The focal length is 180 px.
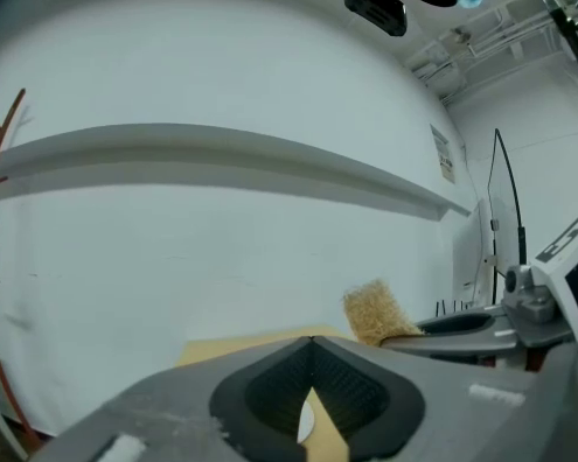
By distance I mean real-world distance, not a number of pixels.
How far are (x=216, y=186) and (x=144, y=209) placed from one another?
0.929 feet

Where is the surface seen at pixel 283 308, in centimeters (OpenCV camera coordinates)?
(-2.7, 31.5, 67.5)

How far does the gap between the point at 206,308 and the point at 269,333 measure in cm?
25.6

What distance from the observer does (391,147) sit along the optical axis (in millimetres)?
815

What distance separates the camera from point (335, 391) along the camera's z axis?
7.1 cm

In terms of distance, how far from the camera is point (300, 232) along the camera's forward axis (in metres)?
0.74

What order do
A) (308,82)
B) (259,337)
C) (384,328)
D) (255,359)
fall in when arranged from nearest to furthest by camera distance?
1. (255,359)
2. (384,328)
3. (259,337)
4. (308,82)

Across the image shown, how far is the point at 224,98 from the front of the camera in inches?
21.53

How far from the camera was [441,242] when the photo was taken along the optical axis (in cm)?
111.4

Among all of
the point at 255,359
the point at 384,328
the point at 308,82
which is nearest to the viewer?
the point at 255,359

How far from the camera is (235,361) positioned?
0.07 meters

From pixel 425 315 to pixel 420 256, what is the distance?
17.79 inches

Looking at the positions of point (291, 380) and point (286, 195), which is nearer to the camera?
point (291, 380)

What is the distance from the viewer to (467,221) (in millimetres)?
1340

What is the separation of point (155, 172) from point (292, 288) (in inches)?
27.76

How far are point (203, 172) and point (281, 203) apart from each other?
1.087 feet

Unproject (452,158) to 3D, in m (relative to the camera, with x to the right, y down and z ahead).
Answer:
(1.436, -0.693, 1.155)

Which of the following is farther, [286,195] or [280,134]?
[286,195]

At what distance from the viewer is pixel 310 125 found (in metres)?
0.65

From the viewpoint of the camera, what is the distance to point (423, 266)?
996mm

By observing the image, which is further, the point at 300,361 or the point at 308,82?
the point at 308,82

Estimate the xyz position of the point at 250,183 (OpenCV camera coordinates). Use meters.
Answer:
(-0.154, -0.189, 0.694)

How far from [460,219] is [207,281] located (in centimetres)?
211.2
